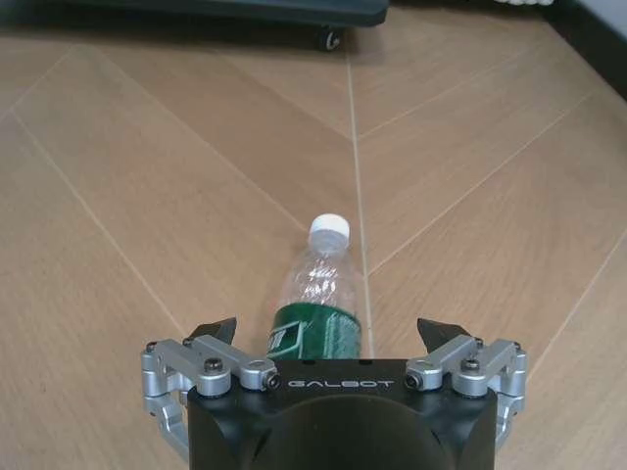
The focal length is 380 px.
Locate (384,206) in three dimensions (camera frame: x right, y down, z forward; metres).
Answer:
(0.078, -0.033, 0.392)

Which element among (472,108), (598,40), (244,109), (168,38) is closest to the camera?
(244,109)

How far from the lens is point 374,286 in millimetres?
327

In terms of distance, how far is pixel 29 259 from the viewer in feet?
1.032

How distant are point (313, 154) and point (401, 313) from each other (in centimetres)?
21.2

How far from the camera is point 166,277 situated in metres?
0.314

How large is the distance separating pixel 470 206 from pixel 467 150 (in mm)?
102

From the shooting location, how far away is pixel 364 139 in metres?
0.464

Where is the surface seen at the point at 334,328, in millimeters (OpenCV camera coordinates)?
(16, 56, 237)

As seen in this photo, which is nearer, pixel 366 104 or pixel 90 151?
pixel 90 151

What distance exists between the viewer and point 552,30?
0.757m

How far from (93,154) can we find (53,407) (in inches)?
10.43

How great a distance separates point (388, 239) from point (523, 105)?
365mm

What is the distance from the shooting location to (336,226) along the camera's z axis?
309 millimetres

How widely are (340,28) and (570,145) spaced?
37.4 centimetres

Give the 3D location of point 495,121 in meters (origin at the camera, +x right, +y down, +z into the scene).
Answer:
(0.255, -0.159, 0.518)

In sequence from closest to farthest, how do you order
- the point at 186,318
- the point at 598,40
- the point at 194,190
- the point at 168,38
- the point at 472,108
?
the point at 186,318 < the point at 194,190 < the point at 472,108 < the point at 168,38 < the point at 598,40

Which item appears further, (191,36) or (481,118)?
(191,36)

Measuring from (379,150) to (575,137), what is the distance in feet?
0.934

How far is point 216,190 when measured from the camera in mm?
385

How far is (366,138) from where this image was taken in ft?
1.528

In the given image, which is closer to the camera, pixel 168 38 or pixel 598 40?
pixel 168 38

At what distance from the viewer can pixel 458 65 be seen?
0.622m
